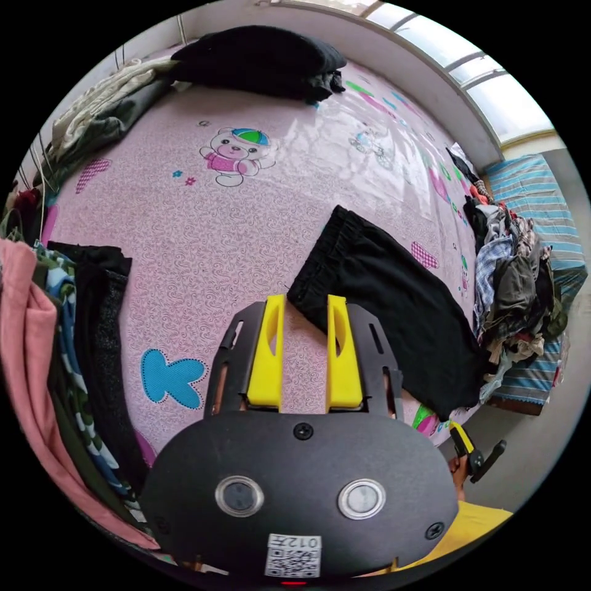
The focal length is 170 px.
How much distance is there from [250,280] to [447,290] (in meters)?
0.527

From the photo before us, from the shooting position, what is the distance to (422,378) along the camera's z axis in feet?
1.163

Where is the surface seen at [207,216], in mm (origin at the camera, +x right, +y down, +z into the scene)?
(-140, -130, 233)

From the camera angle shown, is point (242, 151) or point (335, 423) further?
point (242, 151)

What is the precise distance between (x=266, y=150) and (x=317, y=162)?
0.109 m

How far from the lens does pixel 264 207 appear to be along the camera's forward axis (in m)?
0.260

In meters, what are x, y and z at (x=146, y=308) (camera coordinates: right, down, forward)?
(-0.224, 0.012, 0.202)

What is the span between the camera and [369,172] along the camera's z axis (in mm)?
342

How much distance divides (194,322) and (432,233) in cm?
63.3

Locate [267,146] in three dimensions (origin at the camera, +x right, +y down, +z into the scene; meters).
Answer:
(-0.058, -0.306, 0.264)

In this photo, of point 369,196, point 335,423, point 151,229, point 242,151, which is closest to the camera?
point 335,423

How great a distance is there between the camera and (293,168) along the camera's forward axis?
0.917 ft

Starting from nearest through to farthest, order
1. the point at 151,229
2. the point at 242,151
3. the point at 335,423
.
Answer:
1. the point at 335,423
2. the point at 151,229
3. the point at 242,151

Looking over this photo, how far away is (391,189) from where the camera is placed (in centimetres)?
36.3

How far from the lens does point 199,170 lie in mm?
226

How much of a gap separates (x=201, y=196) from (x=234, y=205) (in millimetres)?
62

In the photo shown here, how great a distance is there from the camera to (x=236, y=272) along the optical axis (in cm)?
24.6

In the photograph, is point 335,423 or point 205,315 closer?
point 335,423

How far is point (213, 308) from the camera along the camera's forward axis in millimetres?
235

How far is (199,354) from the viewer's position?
22.6 cm

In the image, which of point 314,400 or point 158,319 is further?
point 314,400

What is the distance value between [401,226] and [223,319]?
44.1 centimetres

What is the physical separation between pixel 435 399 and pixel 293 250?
23.27 inches
